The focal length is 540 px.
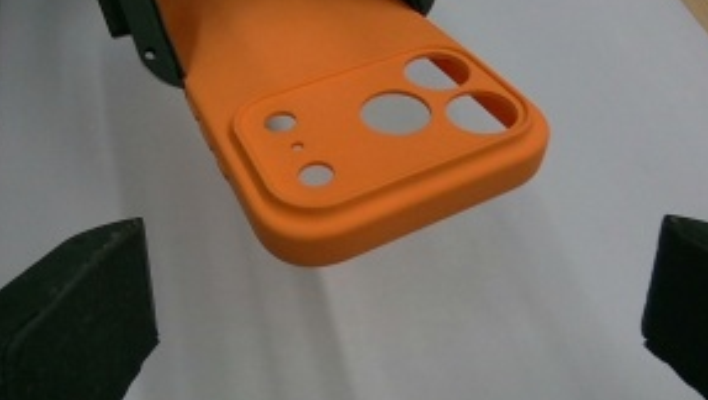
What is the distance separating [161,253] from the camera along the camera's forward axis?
21.2cm

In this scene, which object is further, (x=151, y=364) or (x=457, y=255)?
(x=457, y=255)

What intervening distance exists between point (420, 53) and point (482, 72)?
0.019 metres

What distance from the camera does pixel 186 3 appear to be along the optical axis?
0.179 meters

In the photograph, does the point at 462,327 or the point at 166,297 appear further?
the point at 462,327

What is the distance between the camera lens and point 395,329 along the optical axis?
0.222 metres

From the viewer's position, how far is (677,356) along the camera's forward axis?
0.089m

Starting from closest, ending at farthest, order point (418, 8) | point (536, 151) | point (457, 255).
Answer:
point (536, 151) → point (418, 8) → point (457, 255)

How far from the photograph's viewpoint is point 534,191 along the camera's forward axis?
287 millimetres

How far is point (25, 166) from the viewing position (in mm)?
215

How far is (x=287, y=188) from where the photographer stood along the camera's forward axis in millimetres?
115

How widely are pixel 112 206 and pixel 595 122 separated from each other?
280mm

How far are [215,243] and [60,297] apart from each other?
155mm

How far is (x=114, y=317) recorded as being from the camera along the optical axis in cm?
8.0

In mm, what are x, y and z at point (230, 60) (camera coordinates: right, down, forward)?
(-36, -40, 155)

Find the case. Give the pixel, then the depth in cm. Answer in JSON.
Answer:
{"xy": [349, 119], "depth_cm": 13.0}

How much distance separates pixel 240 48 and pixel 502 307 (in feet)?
0.527

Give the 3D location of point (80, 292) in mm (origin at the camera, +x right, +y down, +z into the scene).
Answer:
(-37, 12, 71)
